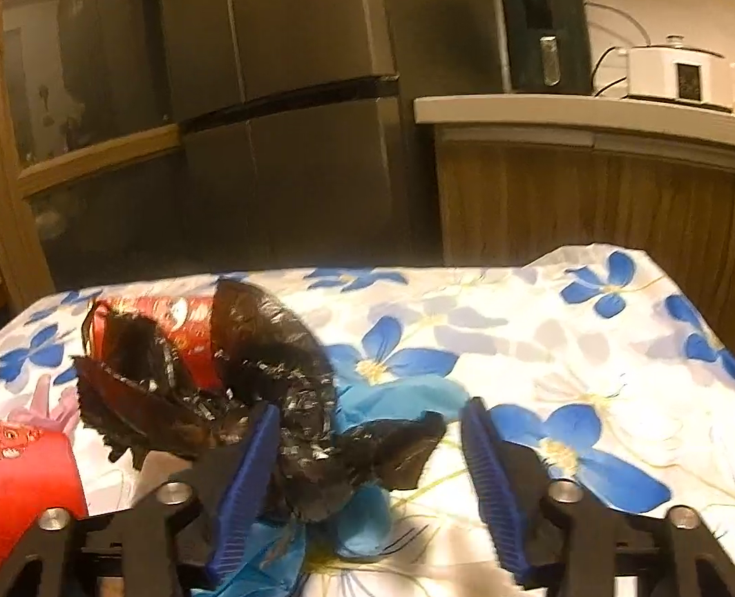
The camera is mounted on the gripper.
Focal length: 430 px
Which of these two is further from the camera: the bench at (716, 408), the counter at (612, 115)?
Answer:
The counter.
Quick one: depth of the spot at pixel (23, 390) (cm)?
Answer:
About 24.9 centimetres.
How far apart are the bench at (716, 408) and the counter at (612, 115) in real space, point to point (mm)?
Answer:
About 565 millimetres.
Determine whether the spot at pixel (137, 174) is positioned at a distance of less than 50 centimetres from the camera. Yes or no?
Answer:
No.
